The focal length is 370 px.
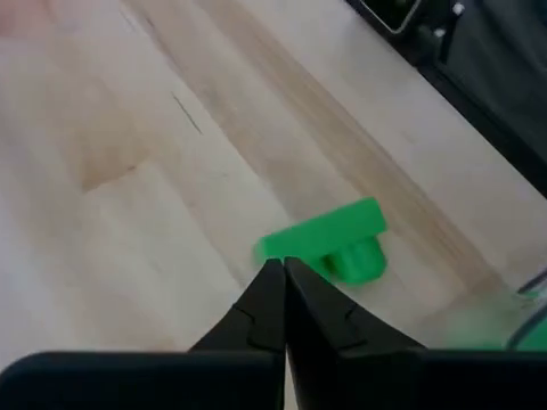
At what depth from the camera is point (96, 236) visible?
19.1 centimetres

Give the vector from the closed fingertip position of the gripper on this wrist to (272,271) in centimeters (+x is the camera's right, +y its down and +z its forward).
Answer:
(-0.3, -0.3, -1.4)

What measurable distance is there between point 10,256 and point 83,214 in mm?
42

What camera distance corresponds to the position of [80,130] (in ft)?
0.69

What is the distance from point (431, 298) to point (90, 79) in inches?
9.42

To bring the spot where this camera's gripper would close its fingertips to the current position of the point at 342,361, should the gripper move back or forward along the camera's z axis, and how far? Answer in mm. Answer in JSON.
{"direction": "back", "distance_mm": 53}

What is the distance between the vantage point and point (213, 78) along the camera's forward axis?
0.24 meters

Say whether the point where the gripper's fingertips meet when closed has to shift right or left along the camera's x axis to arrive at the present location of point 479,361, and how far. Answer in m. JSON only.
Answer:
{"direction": "right", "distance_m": 0.017}

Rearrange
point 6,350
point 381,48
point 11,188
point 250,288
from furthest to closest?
point 381,48 > point 11,188 > point 6,350 > point 250,288

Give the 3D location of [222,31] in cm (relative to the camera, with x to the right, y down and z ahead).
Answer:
(-3.5, -11.9, 25.1)

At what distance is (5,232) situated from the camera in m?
0.19

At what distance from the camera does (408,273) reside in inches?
8.12

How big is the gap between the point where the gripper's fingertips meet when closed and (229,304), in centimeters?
8.8

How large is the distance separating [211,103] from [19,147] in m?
0.12

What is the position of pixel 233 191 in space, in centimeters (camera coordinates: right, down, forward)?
(-2.3, -0.7, 21.0)

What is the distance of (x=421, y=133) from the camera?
239mm

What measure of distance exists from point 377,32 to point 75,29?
8.16 inches

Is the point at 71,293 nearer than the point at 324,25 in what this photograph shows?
Yes

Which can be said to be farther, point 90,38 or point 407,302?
point 90,38

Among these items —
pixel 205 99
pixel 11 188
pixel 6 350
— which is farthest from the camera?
pixel 205 99

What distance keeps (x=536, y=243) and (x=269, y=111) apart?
0.17 m

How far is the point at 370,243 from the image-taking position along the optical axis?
0.583 ft

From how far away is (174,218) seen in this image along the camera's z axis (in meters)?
0.20

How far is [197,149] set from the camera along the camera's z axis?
0.712 ft

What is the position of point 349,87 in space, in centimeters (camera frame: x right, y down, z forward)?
(4.9, -7.8, 24.7)

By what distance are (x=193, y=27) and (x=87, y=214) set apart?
0.14 meters

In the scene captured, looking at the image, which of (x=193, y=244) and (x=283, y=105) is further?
(x=283, y=105)
